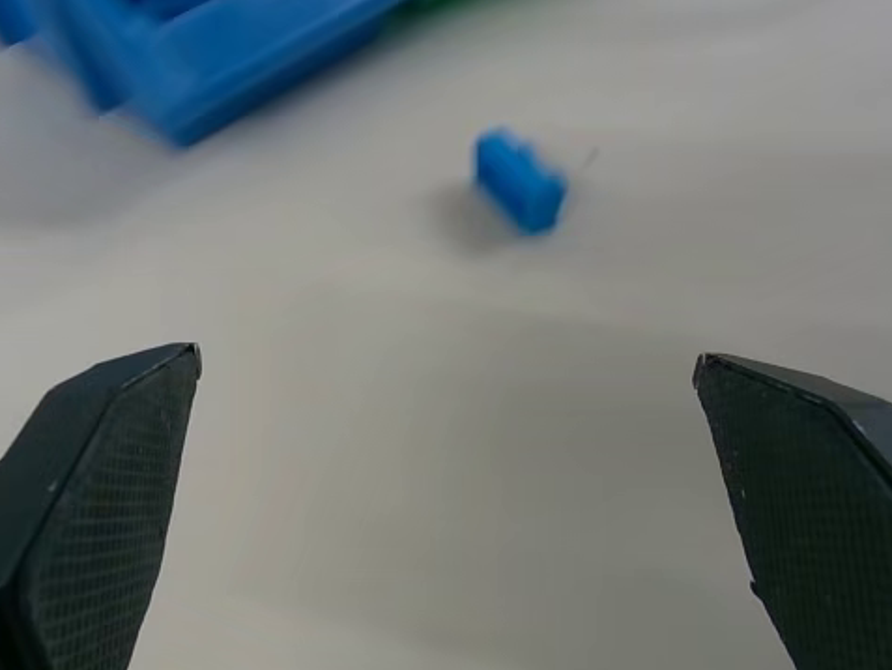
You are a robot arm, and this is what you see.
From the image, the width of the blue block at (522, 178) is estimated at 19 mm.
